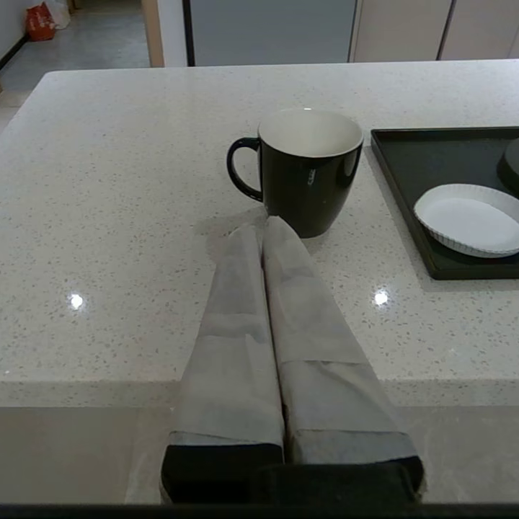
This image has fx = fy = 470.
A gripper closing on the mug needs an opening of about 0.098 m.
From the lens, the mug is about 0.382 m away.
